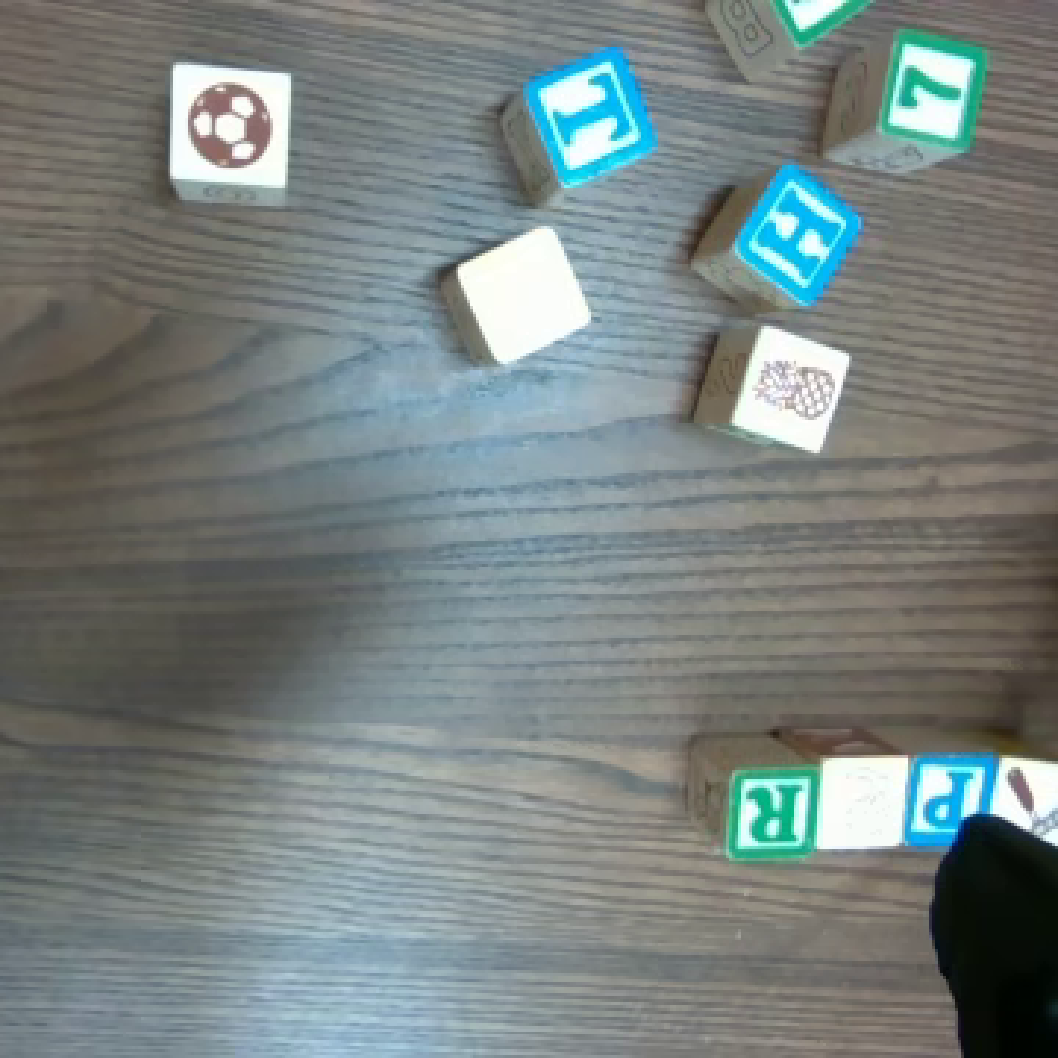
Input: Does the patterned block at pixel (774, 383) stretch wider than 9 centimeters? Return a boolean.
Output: false
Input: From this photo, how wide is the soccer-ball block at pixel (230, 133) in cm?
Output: about 3.0 centimeters
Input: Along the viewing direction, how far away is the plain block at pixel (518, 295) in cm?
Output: about 26.4 centimeters
